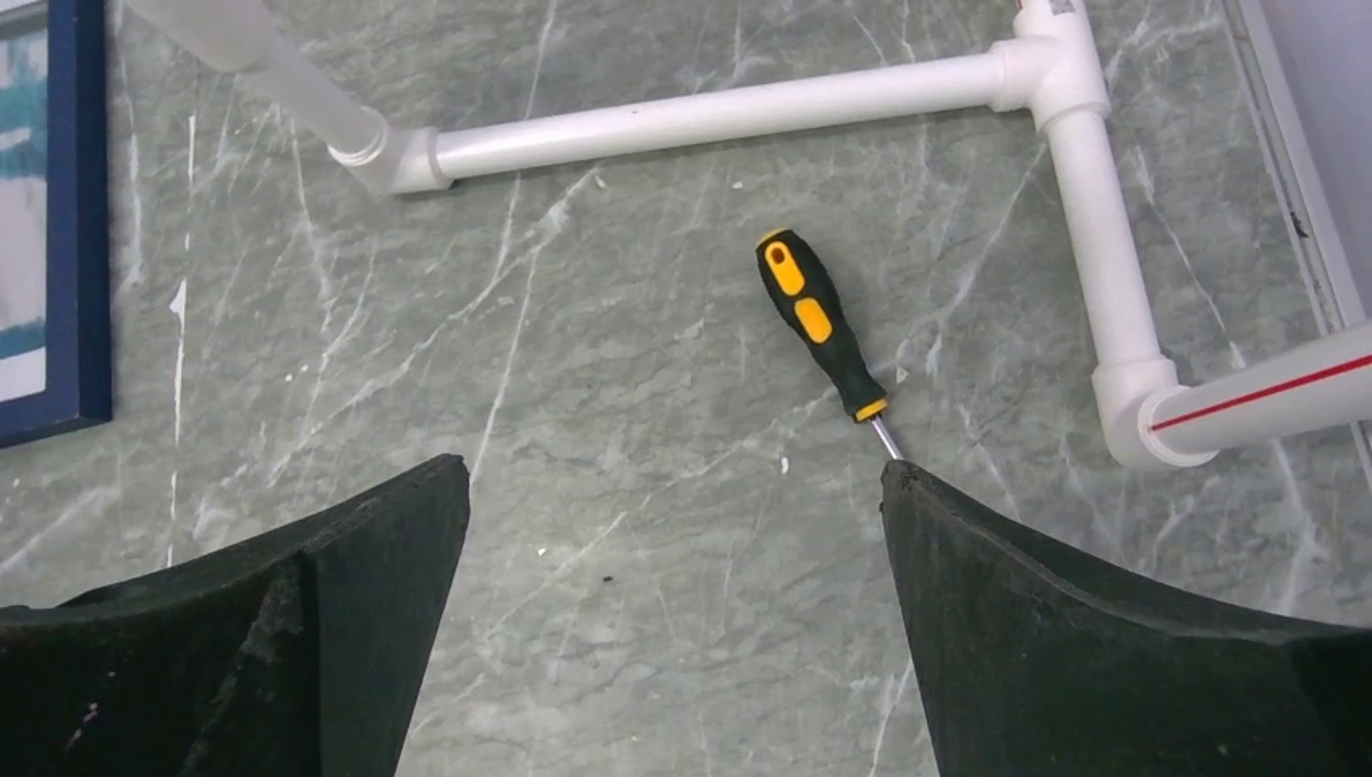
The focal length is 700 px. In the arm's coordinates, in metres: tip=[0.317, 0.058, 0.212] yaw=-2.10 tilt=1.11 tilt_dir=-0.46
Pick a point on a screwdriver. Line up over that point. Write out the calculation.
Screwdriver: at (803, 292)
Going straight down, the gripper lands at: (751, 518)
Error right in the image ≈ 0.029 m
Error up in the image ≈ 0.104 m
Image right, in the arm's axes = (cos(yaw), sin(yaw)) = (cos(-2.10), sin(-2.10)) = (-0.505, -0.863)
Image up, in the arm's axes = (-sin(yaw), cos(yaw)) = (0.863, -0.505)
Move = error right × image right + error up × image up = 0.029 × (-0.505, -0.863) + 0.104 × (0.863, -0.505) = (0.075, -0.078) m
New position = tip + move = (0.317, 0.058) + (0.075, -0.078) = (0.392, -0.020) m
Length of the move = √(0.075² + (-0.078)²) = 0.108 m
Lined up before moving (within 0.02 m)? 0.108 ≥ 0.02, so no
